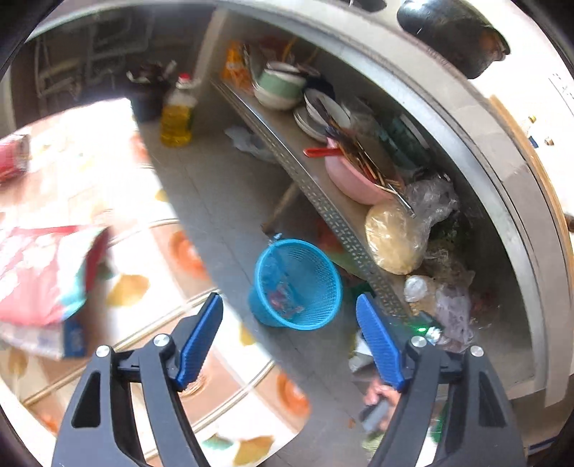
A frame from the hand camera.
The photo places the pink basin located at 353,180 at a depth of 51.7 centimetres.
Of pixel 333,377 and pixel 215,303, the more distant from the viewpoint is pixel 333,377.
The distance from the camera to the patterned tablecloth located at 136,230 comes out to 20.1 centimetres.
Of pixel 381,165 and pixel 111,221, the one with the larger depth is pixel 381,165.
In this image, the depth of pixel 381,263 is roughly 51.6 centimetres.
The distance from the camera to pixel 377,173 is 52.7 centimetres.
